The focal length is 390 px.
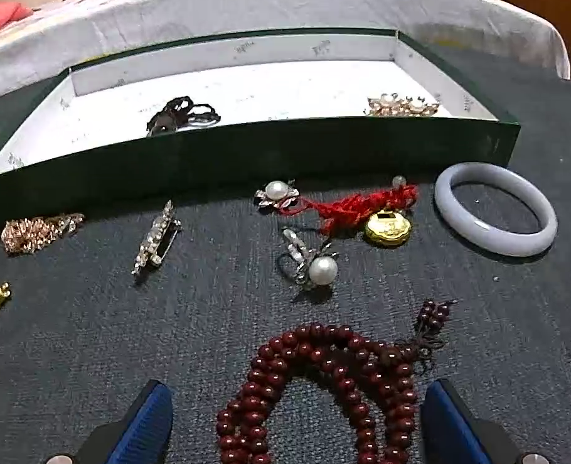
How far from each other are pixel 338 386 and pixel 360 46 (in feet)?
1.095

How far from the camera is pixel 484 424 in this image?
0.078 metres

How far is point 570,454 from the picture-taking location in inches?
3.47

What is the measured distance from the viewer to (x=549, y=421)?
0.099 m

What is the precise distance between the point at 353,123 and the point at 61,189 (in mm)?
152

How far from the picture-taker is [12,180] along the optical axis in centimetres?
16.8

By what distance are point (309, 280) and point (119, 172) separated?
4.28 inches

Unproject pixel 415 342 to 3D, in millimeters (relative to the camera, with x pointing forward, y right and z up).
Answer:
(124, 45, -37)

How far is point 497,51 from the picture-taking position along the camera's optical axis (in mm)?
562

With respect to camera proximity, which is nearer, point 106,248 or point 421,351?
point 421,351

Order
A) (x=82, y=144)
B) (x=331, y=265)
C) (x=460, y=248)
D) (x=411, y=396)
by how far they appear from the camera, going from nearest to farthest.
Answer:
(x=411, y=396), (x=331, y=265), (x=460, y=248), (x=82, y=144)

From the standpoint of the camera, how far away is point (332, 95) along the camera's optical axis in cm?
28.4

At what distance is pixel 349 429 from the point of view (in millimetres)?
105

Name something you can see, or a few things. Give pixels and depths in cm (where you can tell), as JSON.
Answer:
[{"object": "pearl ring", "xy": [312, 265]}, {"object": "coiled dark red bead necklace", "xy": [321, 449]}, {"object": "pale bangle", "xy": [495, 218]}, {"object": "green tray", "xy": [236, 157], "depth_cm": 18.6}]

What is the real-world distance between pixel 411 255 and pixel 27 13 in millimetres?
1834

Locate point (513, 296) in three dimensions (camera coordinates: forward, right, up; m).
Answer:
(0.140, 0.095, -0.024)

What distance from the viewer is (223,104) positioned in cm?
27.6

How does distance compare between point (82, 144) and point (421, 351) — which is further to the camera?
point (82, 144)
